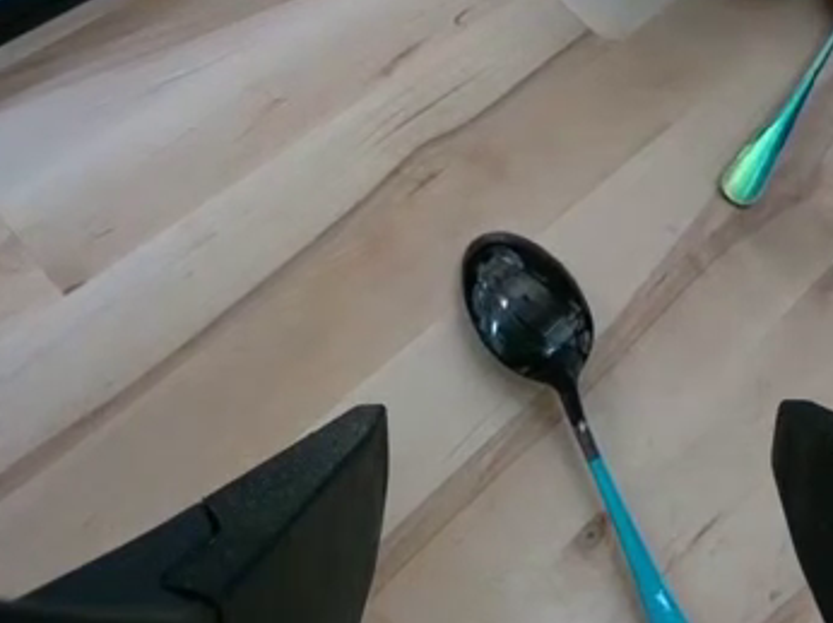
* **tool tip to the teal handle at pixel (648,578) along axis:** 4.5 in
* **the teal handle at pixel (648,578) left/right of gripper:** right
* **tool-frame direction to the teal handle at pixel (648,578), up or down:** down
